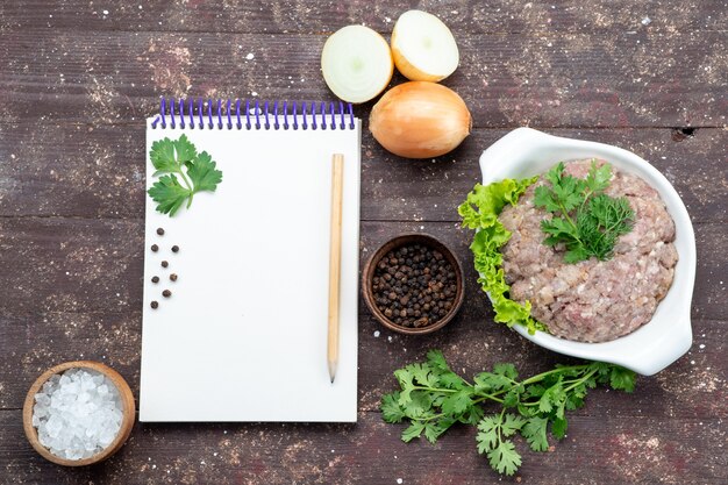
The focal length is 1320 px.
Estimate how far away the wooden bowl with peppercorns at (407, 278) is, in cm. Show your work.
Opposite edges: (362, 284), (464, 284)
True size ≈ 6.7 cm
Size in pixels = 464 − 362 = 102 px
Depth = focal length × true size ÷ size in pixels = 1320 × 6.7 ÷ 102 = 86.7 cm
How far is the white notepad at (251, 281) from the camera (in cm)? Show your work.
Opposite edges: (249, 104), (249, 421)
True size ≈ 21.2 cm
Size in pixels = 421 − 104 = 317 px
Depth = focal length × true size ÷ size in pixels = 1320 × 21.2 ÷ 317 = 88.3 cm
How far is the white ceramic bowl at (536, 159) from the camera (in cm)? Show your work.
Opposite edges: (586, 140), (586, 359)
True size ≈ 13.7 cm
Size in pixels = 359 − 140 = 219 px
Depth = focal length × true size ÷ size in pixels = 1320 × 13.7 ÷ 219 = 82.6 cm
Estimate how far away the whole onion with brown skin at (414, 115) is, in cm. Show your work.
Opposite edges: (368, 120), (472, 120)
True size ≈ 6.7 cm
Size in pixels = 472 − 368 = 104 px
Depth = focal length × true size ÷ size in pixels = 1320 × 6.7 ÷ 104 = 85.0 cm
